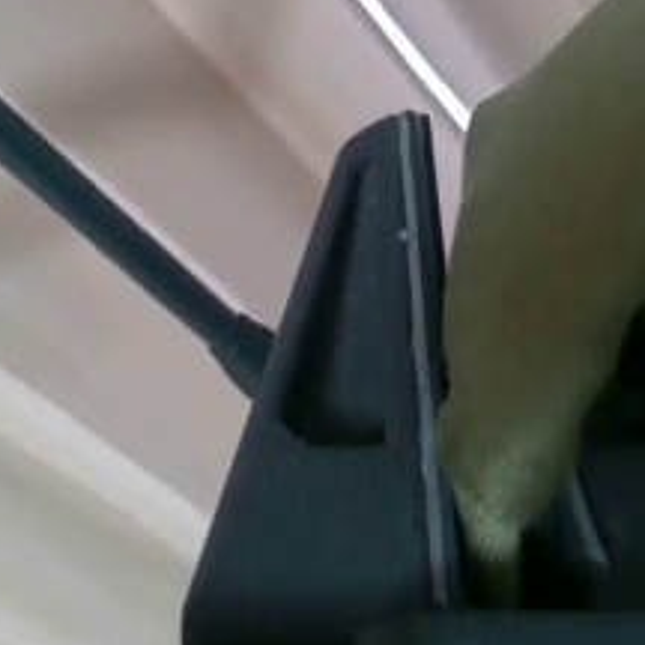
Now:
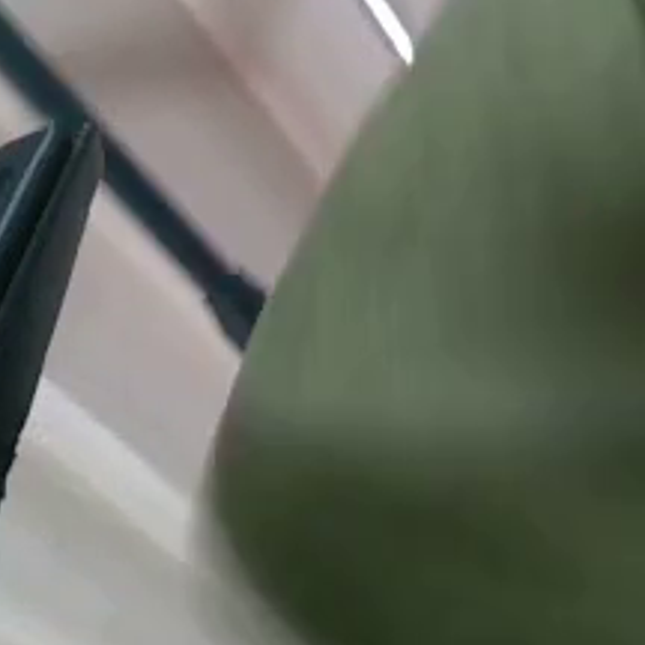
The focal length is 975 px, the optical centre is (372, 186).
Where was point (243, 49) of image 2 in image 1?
[242, 70]
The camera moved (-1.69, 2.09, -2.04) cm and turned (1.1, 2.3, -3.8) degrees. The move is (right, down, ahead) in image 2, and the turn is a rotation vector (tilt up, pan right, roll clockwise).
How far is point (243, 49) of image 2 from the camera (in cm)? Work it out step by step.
In image 1: (242, 70)
Lens distortion: small
Without the rotation = (242, 70) rotated by (-1.1, -2.3, 3.8) degrees = (210, 79)
Disparity in x = 210 - 243 = -33 px
Pixels from centre = 210 - 372 = -162 px
Depth = (focal length · move right - pixels from centre · move ahead) / disparity = (975 · (-1.69) - (-162) · (-2.04)) / (-33) = (-1647.75 - 330.48) / (-33) = -1978.23 / (-33) = 59.9 cm
